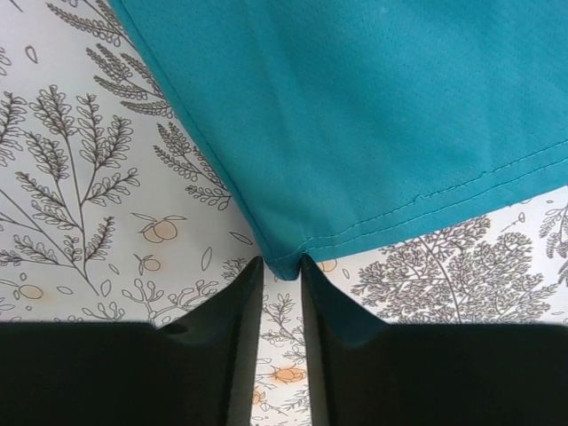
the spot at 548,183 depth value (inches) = 5.4
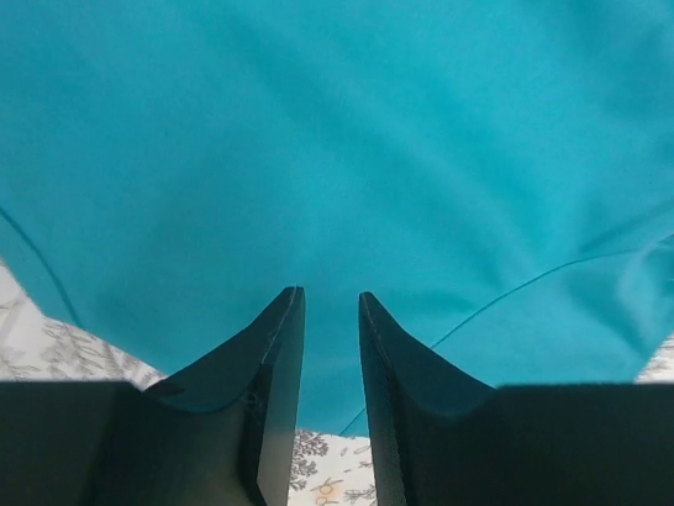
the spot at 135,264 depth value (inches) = 7.4
